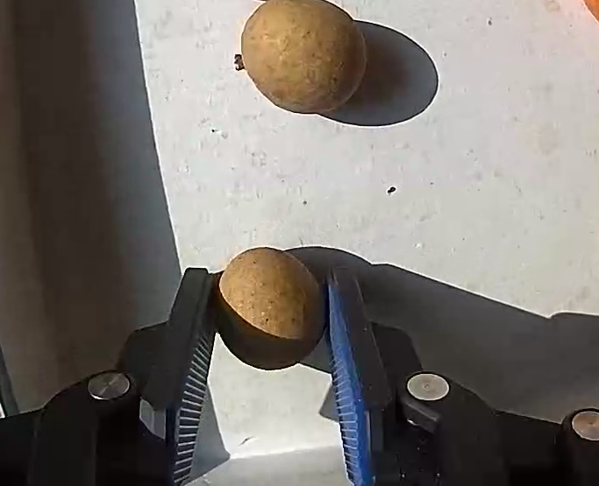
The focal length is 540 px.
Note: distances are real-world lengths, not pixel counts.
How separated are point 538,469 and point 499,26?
0.344 feet

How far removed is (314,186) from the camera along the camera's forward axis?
12.8cm

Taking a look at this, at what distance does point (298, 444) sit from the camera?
139mm

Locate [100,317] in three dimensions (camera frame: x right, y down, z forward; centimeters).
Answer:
(-5.0, 2.0, 13.1)

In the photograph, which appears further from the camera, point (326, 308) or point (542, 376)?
point (542, 376)

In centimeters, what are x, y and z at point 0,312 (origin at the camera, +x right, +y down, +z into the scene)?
(-6.3, 1.7, 10.2)

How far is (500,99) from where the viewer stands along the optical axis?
0.416 ft

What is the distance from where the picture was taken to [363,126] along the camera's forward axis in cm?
12.6

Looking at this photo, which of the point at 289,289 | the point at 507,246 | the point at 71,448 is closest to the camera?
the point at 71,448

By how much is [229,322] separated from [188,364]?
2.3cm

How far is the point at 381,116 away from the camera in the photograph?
4.97 inches

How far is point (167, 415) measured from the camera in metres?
0.078

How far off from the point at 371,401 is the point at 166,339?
0.126 ft

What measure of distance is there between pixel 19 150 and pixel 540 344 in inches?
5.69

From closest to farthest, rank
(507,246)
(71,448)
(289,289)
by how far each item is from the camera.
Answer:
1. (71,448)
2. (289,289)
3. (507,246)

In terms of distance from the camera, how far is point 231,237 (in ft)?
0.423

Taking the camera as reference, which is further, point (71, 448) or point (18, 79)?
point (18, 79)

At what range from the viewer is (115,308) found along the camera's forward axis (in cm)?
13.1

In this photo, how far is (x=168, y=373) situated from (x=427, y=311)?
7.1 cm

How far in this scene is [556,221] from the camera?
132 mm

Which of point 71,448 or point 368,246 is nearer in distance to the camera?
point 71,448

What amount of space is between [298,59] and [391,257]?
0.177ft

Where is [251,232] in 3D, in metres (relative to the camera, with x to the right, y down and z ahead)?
(-0.011, -0.002, 0.129)
